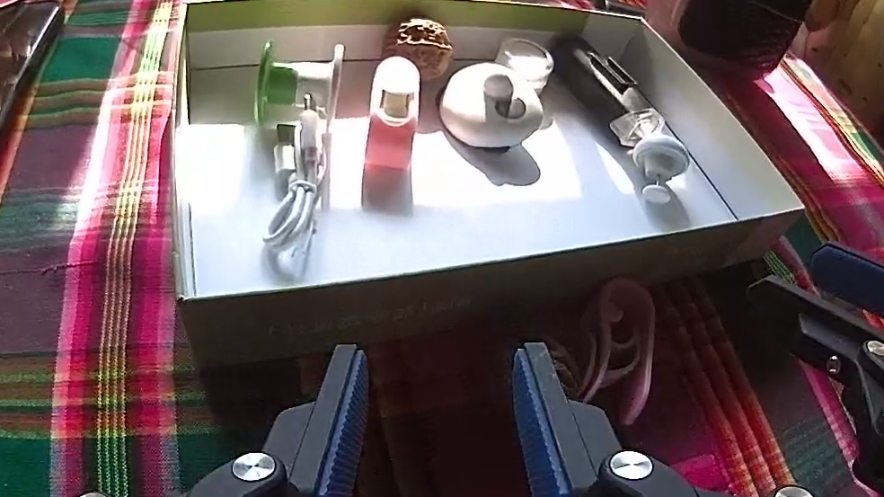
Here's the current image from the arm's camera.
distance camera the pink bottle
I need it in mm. 196 millimetres
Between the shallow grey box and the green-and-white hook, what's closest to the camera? the shallow grey box
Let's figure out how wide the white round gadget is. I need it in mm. 40 millimetres
